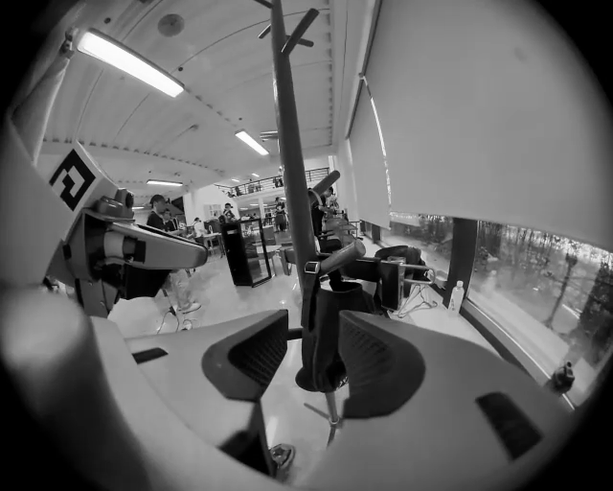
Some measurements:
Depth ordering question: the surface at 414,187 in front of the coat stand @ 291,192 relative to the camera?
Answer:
nope
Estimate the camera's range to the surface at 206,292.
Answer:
~214 cm
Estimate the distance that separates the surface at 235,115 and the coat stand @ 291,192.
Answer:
~312 cm
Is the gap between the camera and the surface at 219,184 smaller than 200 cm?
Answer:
nope
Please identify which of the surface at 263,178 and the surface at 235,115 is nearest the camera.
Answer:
the surface at 235,115
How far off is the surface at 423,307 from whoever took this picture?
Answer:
~70 cm
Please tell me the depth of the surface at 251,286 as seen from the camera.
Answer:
~228 cm
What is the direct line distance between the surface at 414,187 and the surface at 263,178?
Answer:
~472 cm
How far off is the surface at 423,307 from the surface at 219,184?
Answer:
~627 cm
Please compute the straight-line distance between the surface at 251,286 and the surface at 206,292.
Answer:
~85 cm
